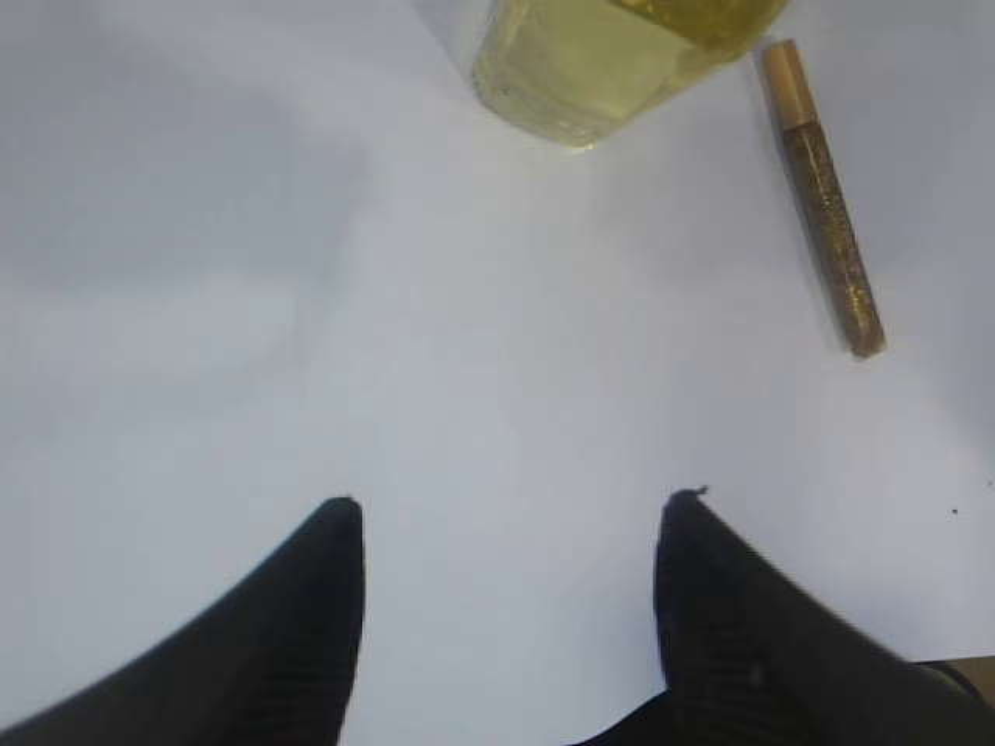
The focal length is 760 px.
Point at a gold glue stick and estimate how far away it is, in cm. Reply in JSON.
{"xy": [823, 193], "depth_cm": 30.2}
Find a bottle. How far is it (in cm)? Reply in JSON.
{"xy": [607, 53], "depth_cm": 18.9}
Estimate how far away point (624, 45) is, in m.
0.18
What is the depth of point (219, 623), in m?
0.08
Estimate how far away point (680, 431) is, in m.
0.31
